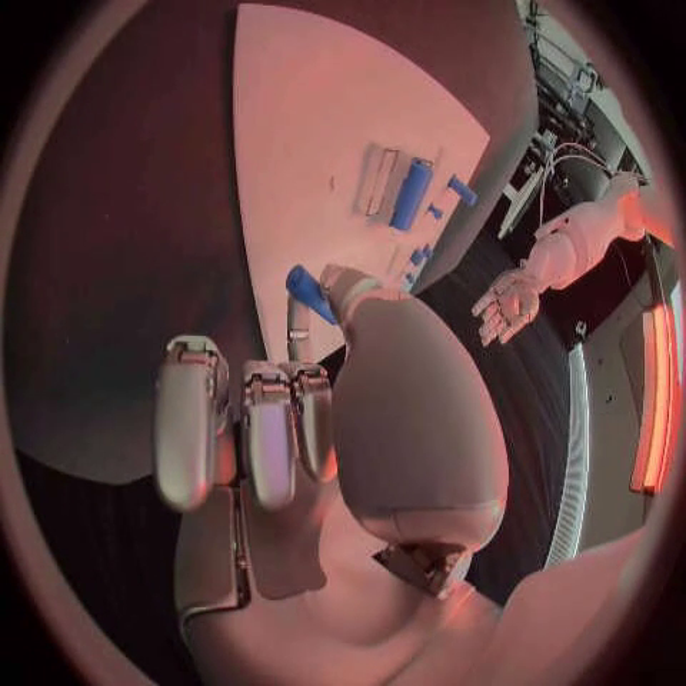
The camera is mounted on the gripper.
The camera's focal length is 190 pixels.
Input: Tell me the distance from the camera to pixel [416, 209]. Round it.
Output: around 18 centimeters
Input: How far is pixel [310, 143] from me, looking through this camera? Round it.
Output: around 10 centimeters
Input: If you measured from the camera, would pixel [489, 173] or pixel [315, 165] be closer?
Output: pixel [315, 165]
Input: Report the point-to-point distance between pixel [416, 209] and pixel [315, 165]. Round it.
Output: around 12 centimeters
Input: Which has more distance from the camera: pixel [479, 186] or pixel [293, 222]?
Output: pixel [479, 186]
Input: How far does pixel [296, 247] lie from the point of view of this shot? Round it.
Output: around 16 centimeters
Input: Quick check: how far is pixel [293, 222] from pixel [489, 173]? Round it.
Output: around 47 centimeters
